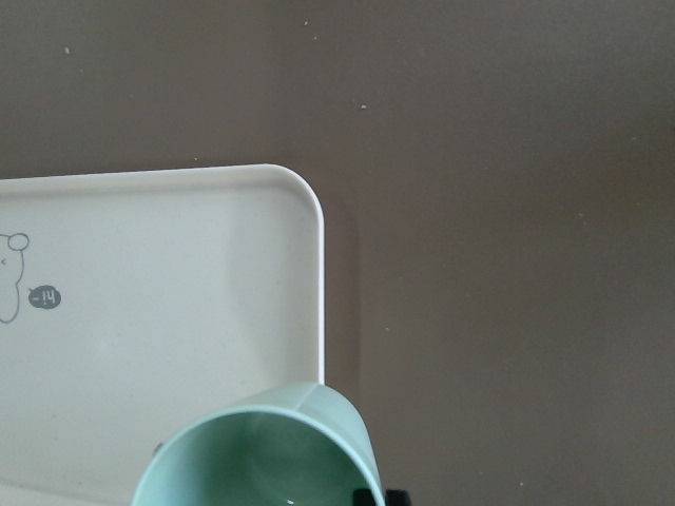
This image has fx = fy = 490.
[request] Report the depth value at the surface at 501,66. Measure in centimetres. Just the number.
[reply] 24.9
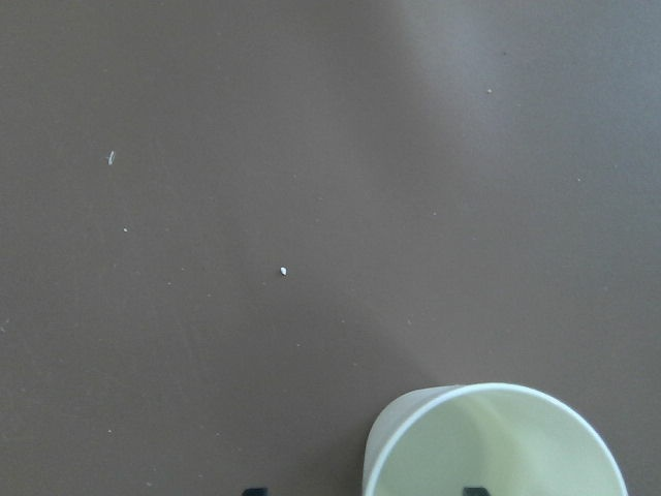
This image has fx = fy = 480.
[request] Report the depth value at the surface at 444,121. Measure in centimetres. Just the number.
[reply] 24.2
